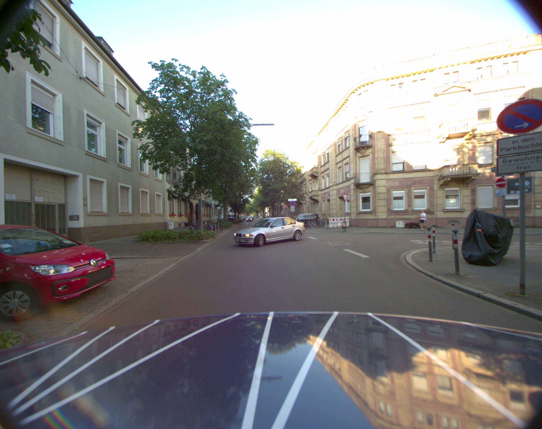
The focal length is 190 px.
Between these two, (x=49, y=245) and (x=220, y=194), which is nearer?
(x=49, y=245)

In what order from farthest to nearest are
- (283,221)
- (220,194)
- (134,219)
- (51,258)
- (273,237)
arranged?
1. (220,194)
2. (134,219)
3. (283,221)
4. (273,237)
5. (51,258)

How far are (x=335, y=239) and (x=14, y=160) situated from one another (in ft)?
50.1

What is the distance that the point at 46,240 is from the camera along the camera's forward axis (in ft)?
13.3

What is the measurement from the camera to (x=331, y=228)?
1911cm

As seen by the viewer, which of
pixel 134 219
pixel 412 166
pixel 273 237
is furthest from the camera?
pixel 412 166

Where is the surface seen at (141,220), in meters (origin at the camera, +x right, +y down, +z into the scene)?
(-10.88, 0.29, 15.80)

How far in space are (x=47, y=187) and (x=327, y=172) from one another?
25.9 metres

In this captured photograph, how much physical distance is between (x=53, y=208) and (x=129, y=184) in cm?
486

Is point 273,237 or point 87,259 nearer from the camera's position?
point 87,259

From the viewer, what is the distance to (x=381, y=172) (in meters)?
17.6

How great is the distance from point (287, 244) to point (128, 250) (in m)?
7.98

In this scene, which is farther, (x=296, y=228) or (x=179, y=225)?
(x=179, y=225)

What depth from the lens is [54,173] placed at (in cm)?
900

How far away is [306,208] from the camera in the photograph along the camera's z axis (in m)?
36.6

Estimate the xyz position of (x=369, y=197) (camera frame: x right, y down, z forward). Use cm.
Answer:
(941, -188, 1837)

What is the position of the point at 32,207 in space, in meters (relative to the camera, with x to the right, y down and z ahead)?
(-10.83, -0.42, 8.60)

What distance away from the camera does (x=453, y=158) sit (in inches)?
639

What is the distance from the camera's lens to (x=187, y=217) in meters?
27.0

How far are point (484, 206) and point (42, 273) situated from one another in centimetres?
2494

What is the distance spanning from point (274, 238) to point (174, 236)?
6.20 meters

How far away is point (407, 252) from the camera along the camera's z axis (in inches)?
317

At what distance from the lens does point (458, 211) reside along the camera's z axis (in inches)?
630
